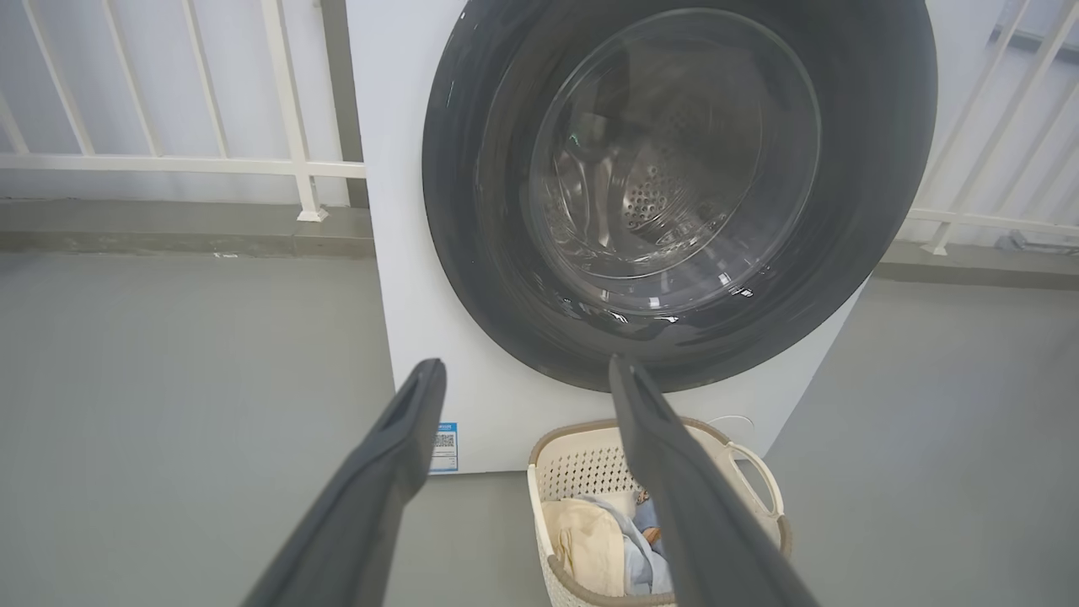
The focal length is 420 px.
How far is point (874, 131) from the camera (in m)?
0.380
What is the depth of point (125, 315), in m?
0.854
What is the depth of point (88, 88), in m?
0.927
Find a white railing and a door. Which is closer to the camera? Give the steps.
White railing: pixel (168, 163), depth ≈ 103.7 cm
Door: pixel (473, 252), depth ≈ 40.3 cm
Depths: 40.3 < 103.7
Closer to the camera: door
